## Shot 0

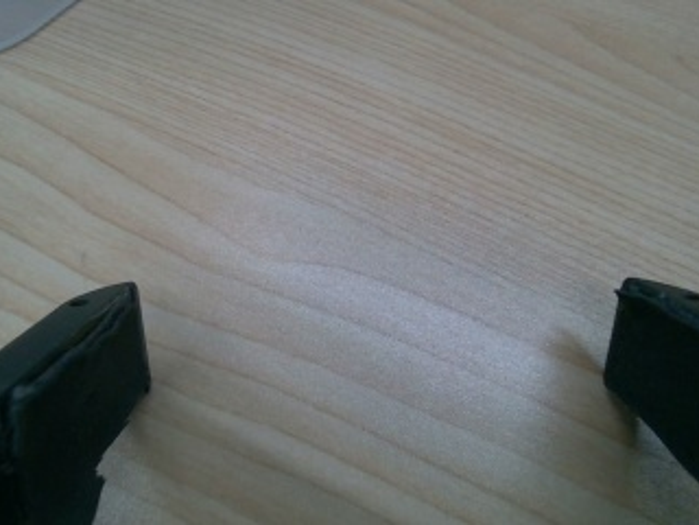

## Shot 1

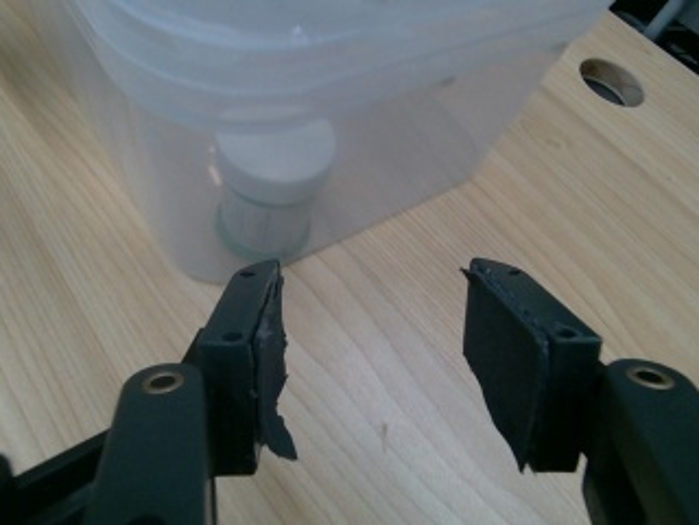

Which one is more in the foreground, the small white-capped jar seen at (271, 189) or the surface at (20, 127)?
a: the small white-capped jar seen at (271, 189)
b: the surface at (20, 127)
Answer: a
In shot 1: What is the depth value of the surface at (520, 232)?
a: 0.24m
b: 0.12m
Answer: a
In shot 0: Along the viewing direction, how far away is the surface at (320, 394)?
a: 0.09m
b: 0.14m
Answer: a
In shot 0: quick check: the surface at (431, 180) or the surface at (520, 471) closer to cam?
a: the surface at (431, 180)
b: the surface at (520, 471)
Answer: b
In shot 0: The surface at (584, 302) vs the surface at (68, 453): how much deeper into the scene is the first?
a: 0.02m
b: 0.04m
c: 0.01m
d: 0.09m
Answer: b
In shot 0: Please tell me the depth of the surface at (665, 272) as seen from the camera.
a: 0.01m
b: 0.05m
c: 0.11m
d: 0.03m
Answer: c
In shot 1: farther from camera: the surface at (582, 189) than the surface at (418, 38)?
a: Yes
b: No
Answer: a
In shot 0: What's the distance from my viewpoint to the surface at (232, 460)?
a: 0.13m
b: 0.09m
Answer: b
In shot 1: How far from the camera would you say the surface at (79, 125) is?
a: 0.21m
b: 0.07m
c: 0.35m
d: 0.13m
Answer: a
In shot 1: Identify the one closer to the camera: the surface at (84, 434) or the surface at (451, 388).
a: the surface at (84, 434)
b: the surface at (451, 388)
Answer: a
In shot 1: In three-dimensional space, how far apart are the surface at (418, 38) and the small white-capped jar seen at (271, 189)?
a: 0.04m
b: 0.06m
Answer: b
